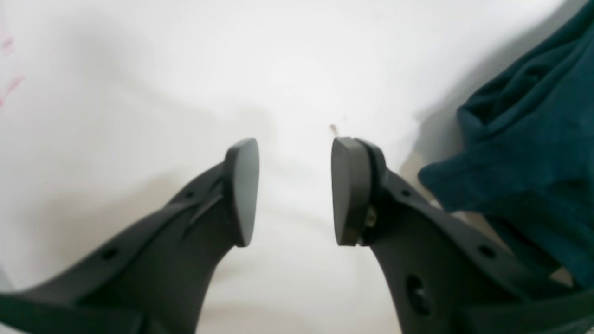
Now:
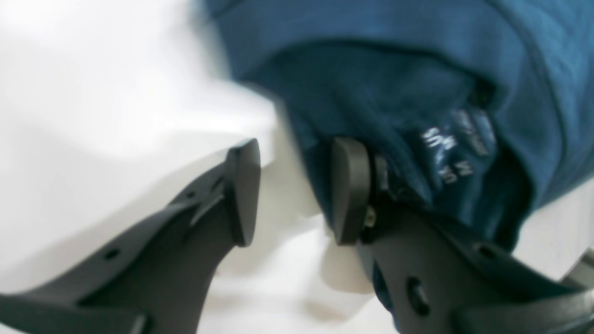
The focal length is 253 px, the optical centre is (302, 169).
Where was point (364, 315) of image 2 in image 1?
hidden
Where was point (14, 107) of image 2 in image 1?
[255, 38]
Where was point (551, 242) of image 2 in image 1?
out of view
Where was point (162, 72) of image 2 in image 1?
[338, 21]
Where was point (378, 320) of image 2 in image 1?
hidden
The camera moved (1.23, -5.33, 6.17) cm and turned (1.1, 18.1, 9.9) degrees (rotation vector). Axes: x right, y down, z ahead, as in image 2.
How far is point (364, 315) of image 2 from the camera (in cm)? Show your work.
Match in image 1: hidden, so can't triangulate
Depth ≈ 15.4 cm
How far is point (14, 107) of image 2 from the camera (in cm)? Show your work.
Match in image 1: (255, 38)
Lens distortion: too large to triangulate
Depth ≈ 9.7 cm
